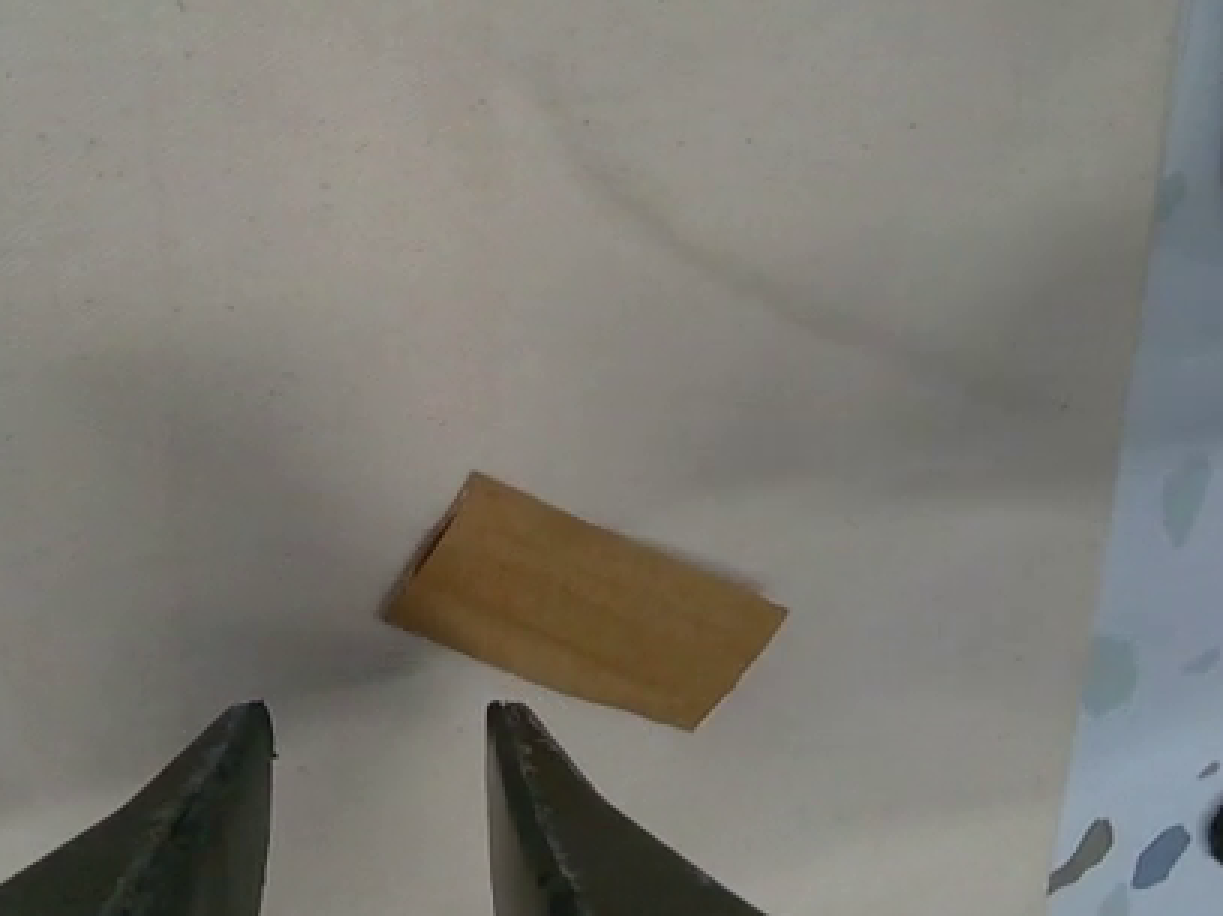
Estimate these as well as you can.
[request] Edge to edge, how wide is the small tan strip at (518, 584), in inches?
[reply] 1.0 inches
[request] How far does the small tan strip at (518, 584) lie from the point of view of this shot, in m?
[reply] 0.163 meters
